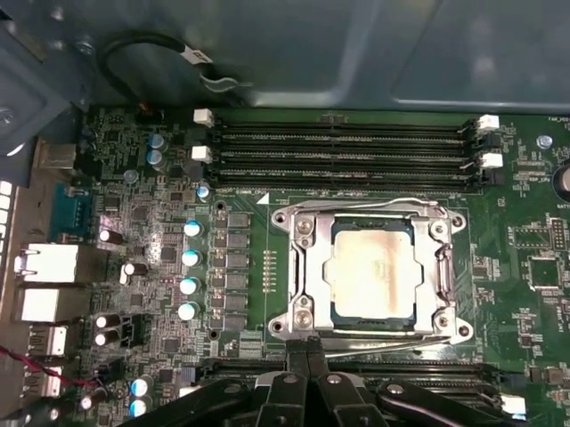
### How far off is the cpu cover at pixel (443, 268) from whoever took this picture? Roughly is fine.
Somewhere near 18 centimeters.

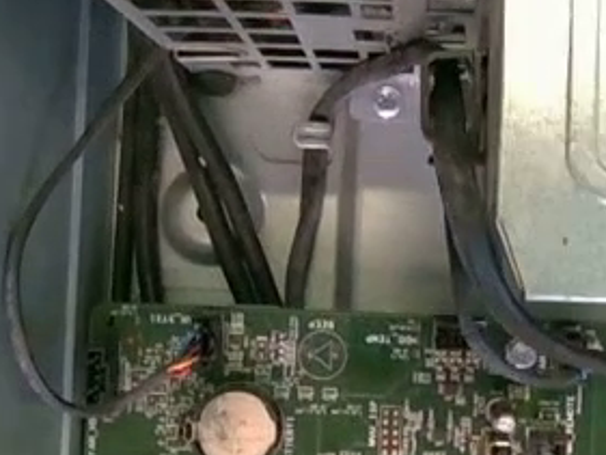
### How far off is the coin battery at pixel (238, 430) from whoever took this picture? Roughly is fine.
Somewhere near 21 centimeters.

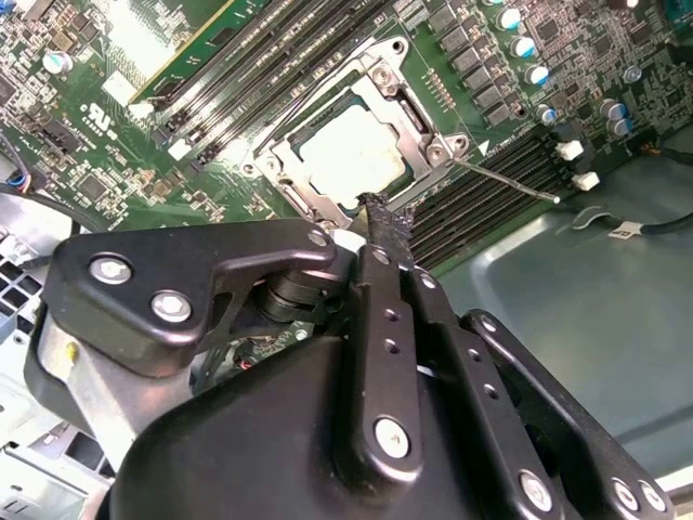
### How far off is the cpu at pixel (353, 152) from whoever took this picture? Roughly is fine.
Somewhere near 21 centimeters.

